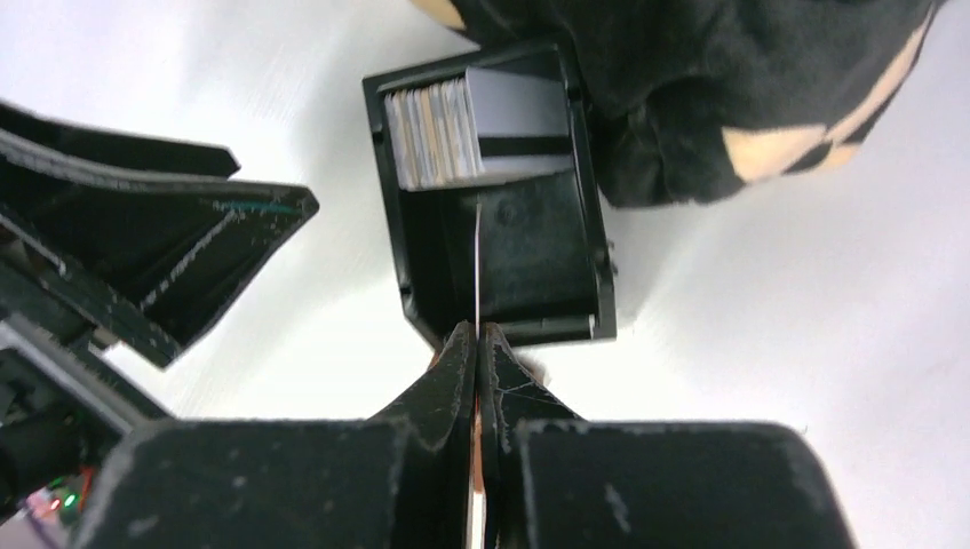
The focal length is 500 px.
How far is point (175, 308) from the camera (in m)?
0.175
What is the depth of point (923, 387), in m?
0.312
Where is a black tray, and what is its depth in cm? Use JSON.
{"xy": [547, 269], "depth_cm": 34.8}
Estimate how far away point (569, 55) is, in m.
0.255
